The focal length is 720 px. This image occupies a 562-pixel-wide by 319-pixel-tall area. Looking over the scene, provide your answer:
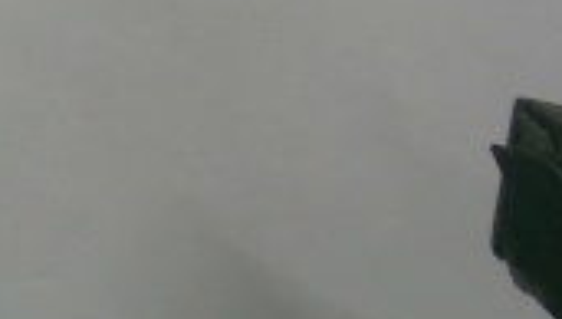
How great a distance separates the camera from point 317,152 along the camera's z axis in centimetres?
16.0

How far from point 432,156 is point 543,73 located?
0.039m

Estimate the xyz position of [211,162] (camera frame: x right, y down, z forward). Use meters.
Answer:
(-0.015, 0.001, 0.154)

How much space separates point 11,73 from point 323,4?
78 mm

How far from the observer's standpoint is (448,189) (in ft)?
0.530

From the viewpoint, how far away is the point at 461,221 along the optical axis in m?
0.158

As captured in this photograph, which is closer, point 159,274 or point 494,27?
point 159,274

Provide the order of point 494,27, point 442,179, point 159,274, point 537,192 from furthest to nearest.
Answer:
point 494,27
point 442,179
point 159,274
point 537,192

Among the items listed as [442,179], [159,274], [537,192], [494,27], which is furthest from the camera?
[494,27]

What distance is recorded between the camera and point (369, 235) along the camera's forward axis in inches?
6.03

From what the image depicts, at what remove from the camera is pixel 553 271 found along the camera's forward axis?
88 mm

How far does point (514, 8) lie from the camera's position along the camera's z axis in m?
0.190

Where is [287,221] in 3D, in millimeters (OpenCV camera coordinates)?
(1, 13, 151)

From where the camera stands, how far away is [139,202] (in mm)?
147

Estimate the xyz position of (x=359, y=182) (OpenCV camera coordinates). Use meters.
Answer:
(0.016, 0.005, 0.158)

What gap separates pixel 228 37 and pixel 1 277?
0.248 feet

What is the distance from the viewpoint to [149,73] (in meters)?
0.162

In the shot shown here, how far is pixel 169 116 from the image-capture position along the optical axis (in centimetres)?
15.7

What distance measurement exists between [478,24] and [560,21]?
2.2cm

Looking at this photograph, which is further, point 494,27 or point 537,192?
point 494,27

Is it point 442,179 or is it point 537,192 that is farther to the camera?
point 442,179

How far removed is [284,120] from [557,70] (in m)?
0.069

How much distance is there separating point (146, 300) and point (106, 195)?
23 millimetres
